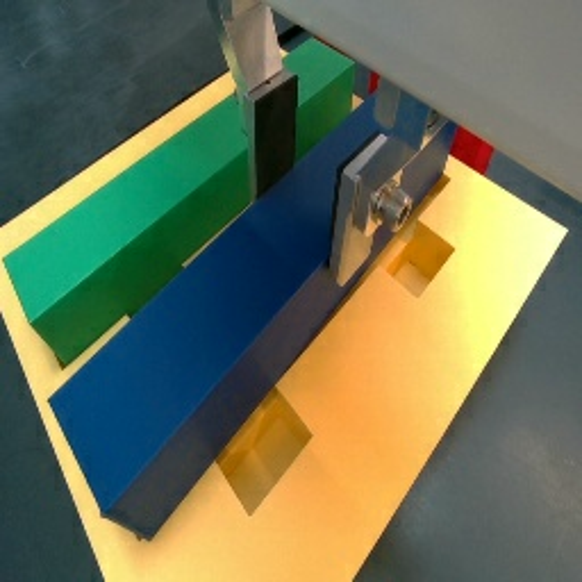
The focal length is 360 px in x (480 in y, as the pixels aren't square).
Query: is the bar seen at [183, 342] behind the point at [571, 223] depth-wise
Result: nope
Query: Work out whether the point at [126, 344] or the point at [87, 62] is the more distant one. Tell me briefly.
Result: Probably the point at [87, 62].
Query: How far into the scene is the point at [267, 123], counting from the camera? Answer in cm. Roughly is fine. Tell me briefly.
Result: 14 cm or so.
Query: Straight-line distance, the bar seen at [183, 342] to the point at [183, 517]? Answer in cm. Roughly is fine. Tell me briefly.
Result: Looks like 5 cm.
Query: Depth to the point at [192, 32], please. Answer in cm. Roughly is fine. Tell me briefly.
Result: 34 cm or so.
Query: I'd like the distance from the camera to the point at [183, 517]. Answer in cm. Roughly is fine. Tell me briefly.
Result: Approximately 13 cm.
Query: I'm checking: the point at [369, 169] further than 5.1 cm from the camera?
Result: yep
